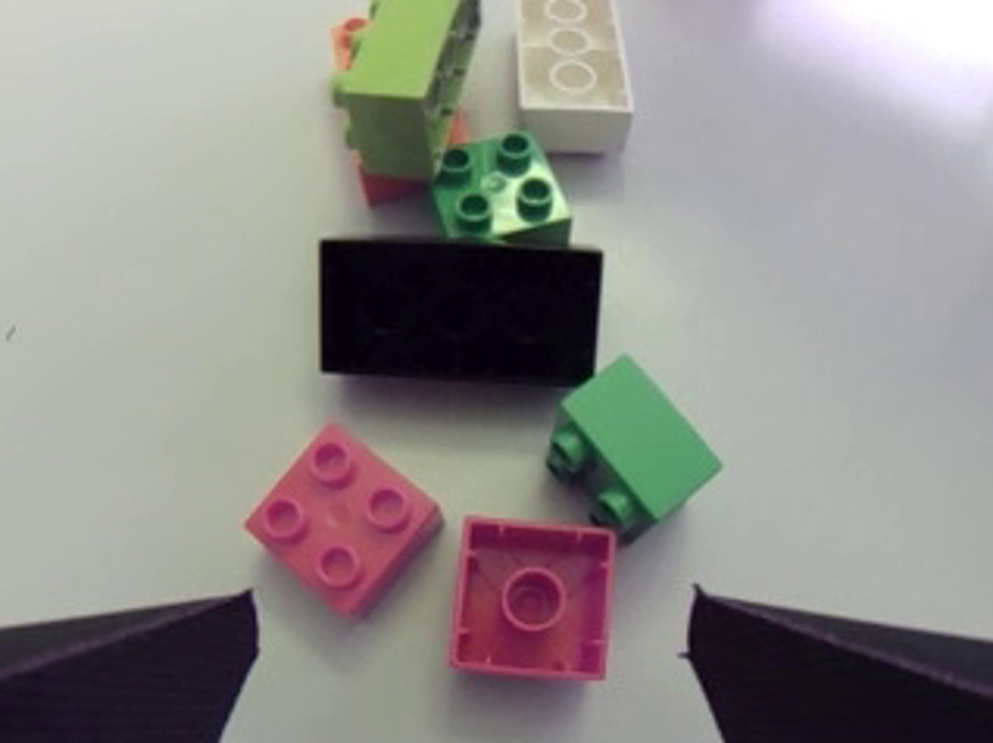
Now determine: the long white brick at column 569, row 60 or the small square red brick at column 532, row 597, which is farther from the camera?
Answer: the long white brick
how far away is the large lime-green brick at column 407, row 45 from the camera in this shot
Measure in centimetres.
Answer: 14.6 cm
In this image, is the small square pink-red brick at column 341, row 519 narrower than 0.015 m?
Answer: no
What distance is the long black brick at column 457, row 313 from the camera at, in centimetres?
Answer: 15.9 cm
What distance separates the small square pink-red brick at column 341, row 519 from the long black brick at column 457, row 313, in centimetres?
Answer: 5.2 cm
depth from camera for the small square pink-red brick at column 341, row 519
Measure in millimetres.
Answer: 150 mm
